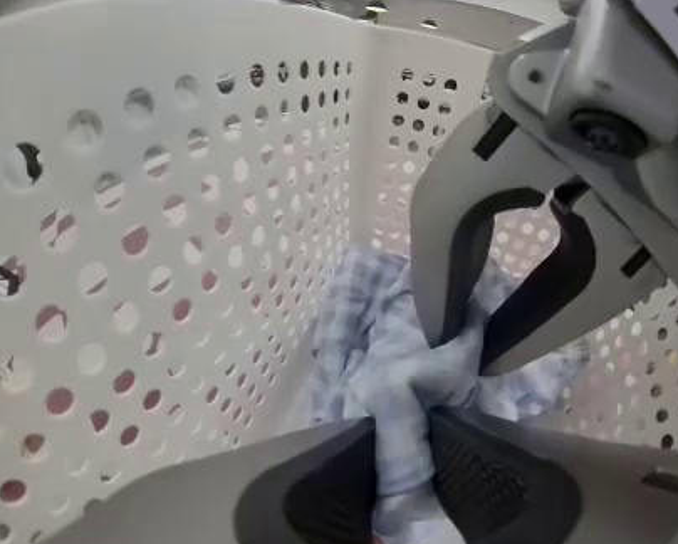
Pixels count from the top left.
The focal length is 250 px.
What's the camera depth reading for the spot at pixel (477,146)?
about 0.082m
Which one's nearer, the spot at pixel (495,73) or the spot at pixel (526,308)?
the spot at pixel (495,73)
what is distance of the spot at pixel (596,204) to the camera
about 0.062m
